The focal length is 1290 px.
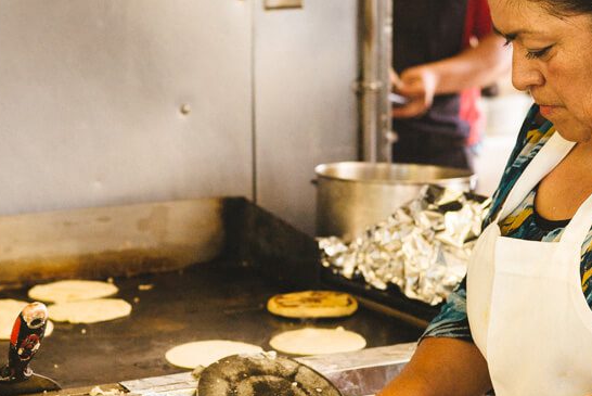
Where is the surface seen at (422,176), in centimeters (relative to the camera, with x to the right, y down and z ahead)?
(30, -5, 313)

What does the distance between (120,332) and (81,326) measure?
0.10 m

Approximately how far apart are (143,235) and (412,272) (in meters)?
0.79

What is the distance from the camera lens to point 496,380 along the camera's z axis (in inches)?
70.9

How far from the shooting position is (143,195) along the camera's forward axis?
3263mm

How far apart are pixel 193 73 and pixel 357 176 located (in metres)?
0.49

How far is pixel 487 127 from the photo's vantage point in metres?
5.37

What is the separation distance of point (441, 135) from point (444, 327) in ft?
8.10

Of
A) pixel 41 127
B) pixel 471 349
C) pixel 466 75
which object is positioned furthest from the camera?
pixel 466 75

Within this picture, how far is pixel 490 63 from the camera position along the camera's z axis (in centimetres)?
437

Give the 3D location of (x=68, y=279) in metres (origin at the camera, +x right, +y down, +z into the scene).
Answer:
(-0.54, 0.19, 3.05)

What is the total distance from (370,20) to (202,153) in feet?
1.92

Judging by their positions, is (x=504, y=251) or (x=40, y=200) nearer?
(x=504, y=251)

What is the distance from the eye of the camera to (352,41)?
347 centimetres

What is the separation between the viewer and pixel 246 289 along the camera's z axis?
2.97 m

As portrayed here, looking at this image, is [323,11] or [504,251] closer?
[504,251]

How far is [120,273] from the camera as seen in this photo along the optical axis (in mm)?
3088

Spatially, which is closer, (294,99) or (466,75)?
(294,99)

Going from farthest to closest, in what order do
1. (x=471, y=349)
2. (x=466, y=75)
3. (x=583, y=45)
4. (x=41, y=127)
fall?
(x=466, y=75) → (x=41, y=127) → (x=471, y=349) → (x=583, y=45)

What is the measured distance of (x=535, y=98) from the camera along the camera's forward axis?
5.70 feet

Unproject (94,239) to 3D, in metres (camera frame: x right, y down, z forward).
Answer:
(-0.49, 0.10, 3.09)

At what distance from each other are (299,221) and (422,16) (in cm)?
125

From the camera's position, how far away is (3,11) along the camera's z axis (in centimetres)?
303
